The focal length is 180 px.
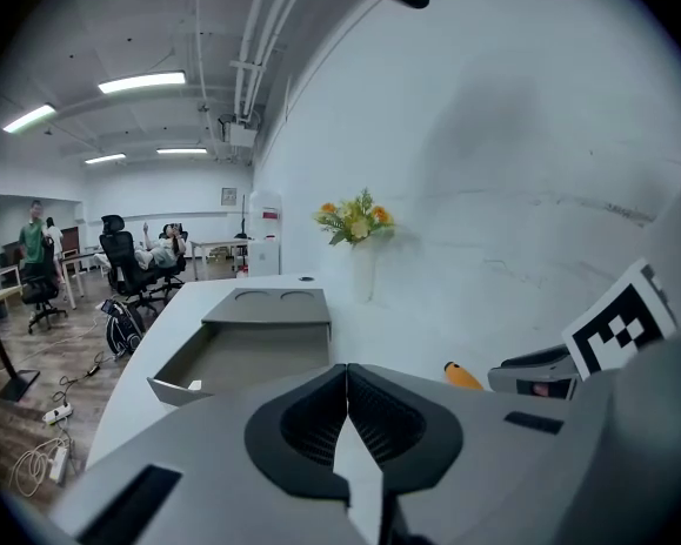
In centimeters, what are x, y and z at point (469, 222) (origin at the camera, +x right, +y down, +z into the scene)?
(24.3, -9.7, 28.7)

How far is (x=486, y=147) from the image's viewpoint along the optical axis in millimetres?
235

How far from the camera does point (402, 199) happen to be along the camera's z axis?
1.393 ft

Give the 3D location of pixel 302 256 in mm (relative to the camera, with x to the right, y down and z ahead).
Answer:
(-236, -100, 1106)

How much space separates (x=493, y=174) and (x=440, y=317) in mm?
304

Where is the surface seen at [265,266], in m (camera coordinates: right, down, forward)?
(-0.708, -0.064, 1.615)

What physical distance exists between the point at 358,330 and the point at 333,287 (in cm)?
30.4

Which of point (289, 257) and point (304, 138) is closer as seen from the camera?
point (304, 138)

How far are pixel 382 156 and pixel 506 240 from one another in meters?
0.403

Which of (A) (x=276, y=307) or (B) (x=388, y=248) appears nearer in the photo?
(A) (x=276, y=307)

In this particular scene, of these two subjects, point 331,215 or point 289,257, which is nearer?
point 331,215

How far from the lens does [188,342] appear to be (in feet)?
0.704

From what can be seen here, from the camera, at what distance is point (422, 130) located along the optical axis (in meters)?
0.346

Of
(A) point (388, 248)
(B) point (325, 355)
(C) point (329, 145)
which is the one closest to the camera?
(B) point (325, 355)

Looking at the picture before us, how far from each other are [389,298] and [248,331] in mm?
361

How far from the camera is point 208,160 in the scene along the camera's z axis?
12.681ft

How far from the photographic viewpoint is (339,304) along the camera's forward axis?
50.0 cm

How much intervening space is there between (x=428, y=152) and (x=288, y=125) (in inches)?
67.91

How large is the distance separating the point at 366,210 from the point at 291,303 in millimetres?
294

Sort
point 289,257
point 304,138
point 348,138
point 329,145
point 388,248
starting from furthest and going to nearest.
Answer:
point 289,257 → point 304,138 → point 329,145 → point 348,138 → point 388,248

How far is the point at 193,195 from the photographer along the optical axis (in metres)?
3.940

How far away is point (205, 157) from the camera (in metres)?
3.781

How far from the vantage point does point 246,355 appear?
0.833 feet
